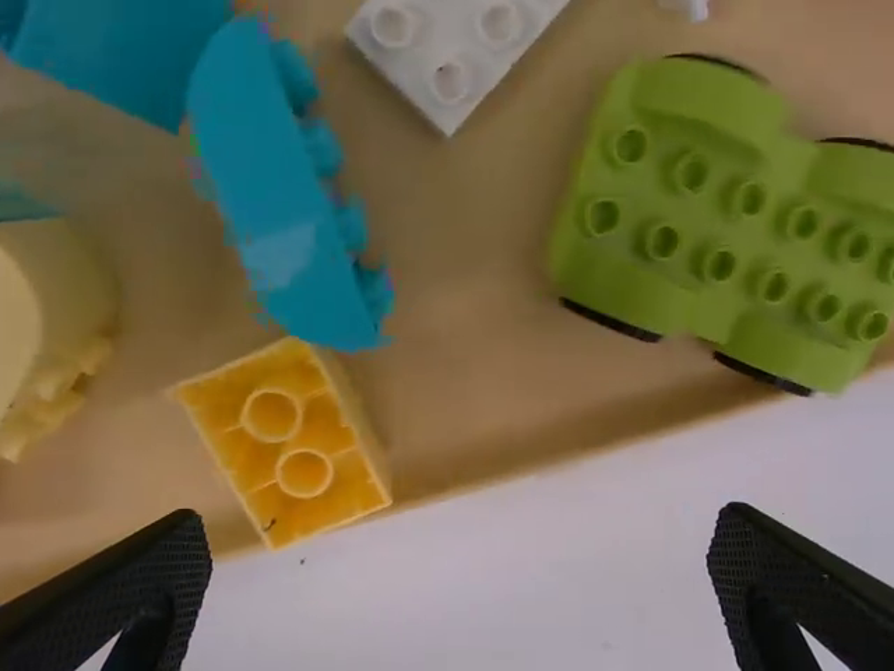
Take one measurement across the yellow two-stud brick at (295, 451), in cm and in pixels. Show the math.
True size ~ 4.6 cm
Endpoints: (240, 360), (339, 524)
Size in the image = sqrt((339 - 240)**2 + (524 - 360)**2) = 192 px
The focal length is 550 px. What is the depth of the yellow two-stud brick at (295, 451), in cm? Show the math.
Distance from the camera = focal length * true size / size in the image = 550 * 4.6 / 192 = 13.2 cm
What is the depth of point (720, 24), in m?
0.137
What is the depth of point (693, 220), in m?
0.126
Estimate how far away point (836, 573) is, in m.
0.067
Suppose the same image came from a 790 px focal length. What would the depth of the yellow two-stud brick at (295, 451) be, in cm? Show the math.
Distance from the camera = focal length * true size / size in the image = 790 * 4.6 / 192 = 18.9 cm
